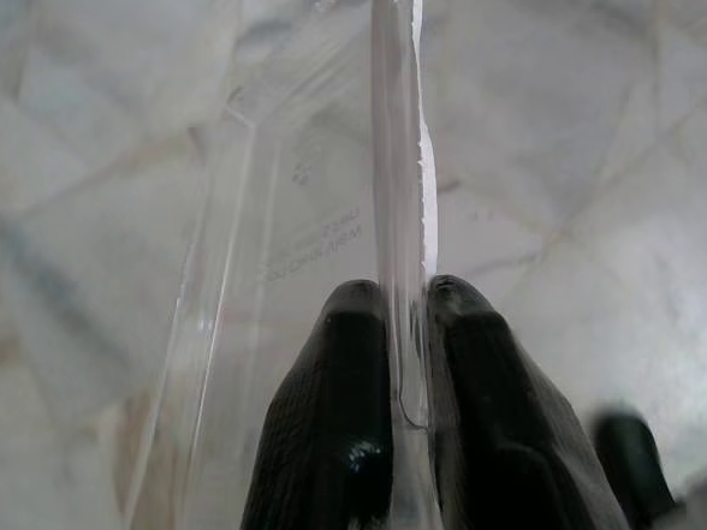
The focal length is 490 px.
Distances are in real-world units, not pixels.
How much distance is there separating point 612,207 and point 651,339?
18.6 cm

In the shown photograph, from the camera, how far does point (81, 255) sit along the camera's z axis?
32.02 inches

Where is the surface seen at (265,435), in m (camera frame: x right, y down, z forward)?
(-0.012, 0.023, 0.067)

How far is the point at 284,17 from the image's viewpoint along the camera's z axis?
80.9 cm

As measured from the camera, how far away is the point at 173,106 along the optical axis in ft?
2.67

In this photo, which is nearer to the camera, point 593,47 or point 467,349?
point 467,349

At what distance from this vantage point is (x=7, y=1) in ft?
2.83

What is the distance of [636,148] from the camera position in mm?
687

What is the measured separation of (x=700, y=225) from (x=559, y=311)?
232mm

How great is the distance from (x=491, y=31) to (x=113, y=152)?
0.66 m

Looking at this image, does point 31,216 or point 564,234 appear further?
point 31,216

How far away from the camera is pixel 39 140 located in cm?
83.0

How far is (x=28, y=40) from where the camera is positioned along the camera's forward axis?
84.9 cm

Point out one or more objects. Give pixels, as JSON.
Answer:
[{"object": "clear plastic container", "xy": [301, 250]}]

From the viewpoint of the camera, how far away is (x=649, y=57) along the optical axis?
0.74m

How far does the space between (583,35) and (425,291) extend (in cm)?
85.8

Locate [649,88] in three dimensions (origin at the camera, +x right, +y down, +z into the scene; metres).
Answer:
(0.447, -0.267, 0.718)

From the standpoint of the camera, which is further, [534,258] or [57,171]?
[57,171]
